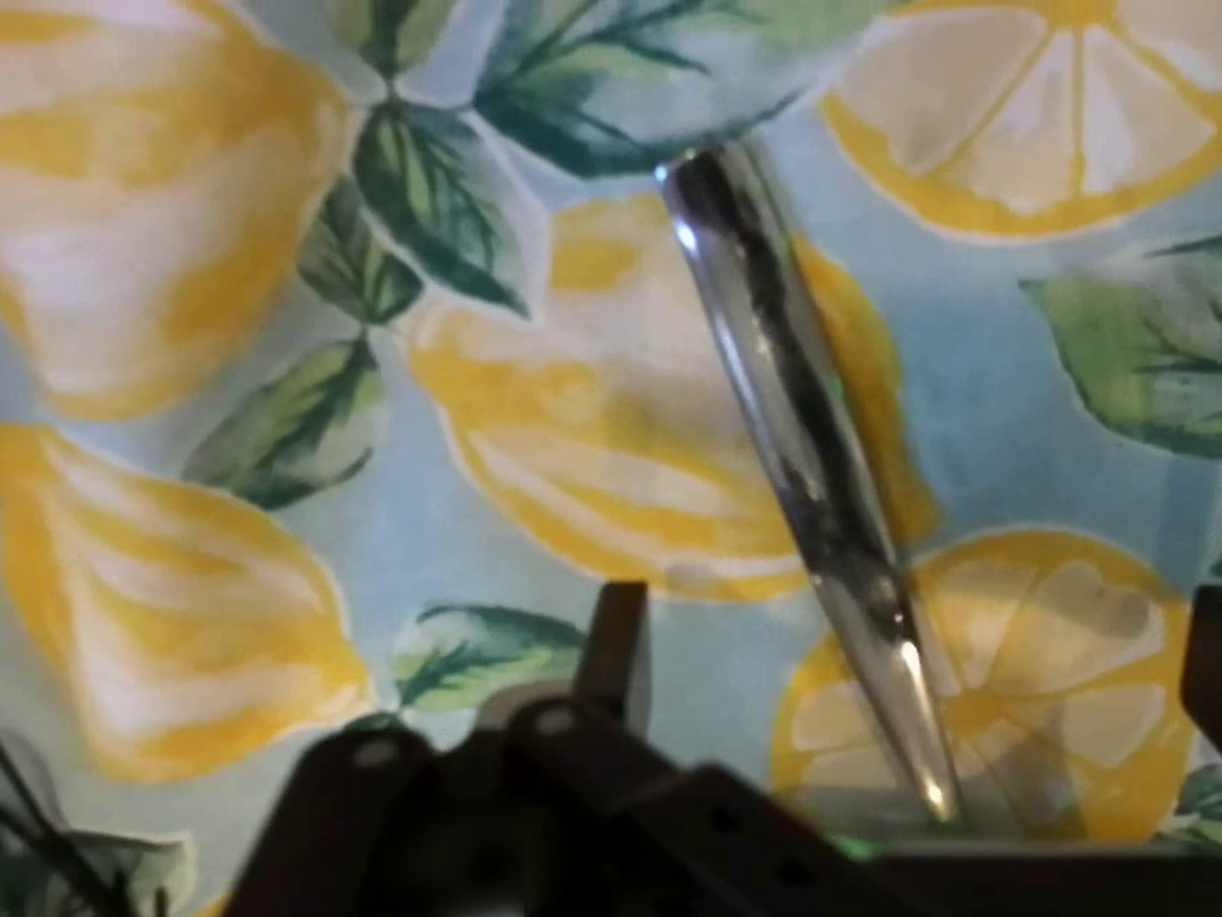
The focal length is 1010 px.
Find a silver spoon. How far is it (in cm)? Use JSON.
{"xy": [821, 472], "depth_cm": 16.4}
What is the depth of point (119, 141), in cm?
14.2
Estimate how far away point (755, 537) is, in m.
0.175
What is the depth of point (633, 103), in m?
0.152
